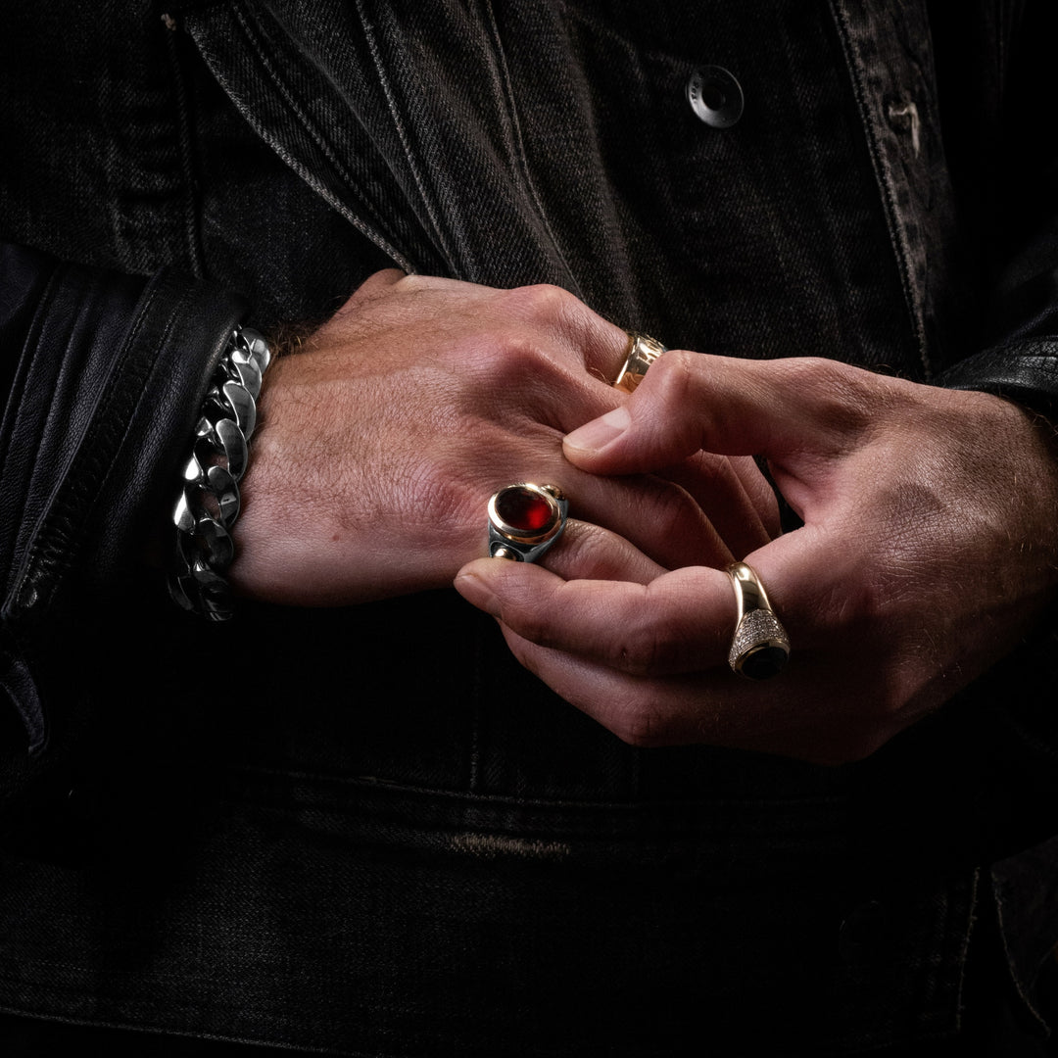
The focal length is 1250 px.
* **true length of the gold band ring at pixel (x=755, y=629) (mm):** 29
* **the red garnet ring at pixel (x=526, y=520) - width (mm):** 25
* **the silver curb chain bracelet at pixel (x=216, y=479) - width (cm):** 1.6
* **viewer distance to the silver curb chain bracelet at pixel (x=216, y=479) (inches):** 13.5
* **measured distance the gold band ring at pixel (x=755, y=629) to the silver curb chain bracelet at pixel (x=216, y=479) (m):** 0.151
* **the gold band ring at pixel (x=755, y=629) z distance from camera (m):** 0.306
